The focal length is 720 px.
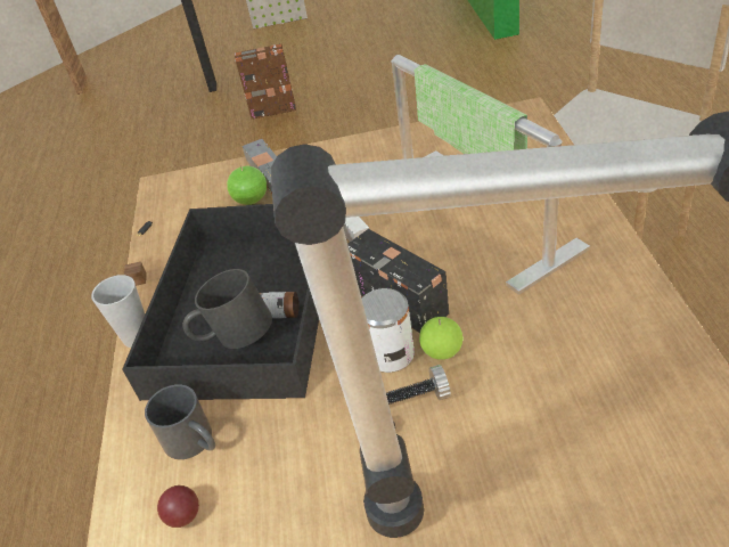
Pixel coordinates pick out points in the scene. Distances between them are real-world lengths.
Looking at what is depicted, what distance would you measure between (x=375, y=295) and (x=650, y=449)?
41.8cm

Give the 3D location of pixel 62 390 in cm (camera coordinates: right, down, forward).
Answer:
(-100.0, 38.6, 238.8)

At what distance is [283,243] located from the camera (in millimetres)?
1334

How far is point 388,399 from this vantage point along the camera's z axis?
1009mm

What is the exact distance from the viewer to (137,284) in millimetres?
1305

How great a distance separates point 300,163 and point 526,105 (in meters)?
1.129

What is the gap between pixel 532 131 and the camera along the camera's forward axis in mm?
1049

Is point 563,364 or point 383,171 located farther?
point 563,364

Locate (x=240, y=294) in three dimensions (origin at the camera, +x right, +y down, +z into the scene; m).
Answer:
(-0.181, 0.031, 1.057)

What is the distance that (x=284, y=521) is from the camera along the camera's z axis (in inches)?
36.35

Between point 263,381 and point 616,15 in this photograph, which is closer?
point 263,381

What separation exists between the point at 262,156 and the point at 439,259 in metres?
0.476

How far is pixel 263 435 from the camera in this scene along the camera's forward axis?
1.025m

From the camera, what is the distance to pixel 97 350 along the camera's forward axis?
2.504 m

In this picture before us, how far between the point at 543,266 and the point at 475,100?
0.290 m

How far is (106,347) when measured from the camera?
8.235 ft

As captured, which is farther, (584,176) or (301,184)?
(584,176)
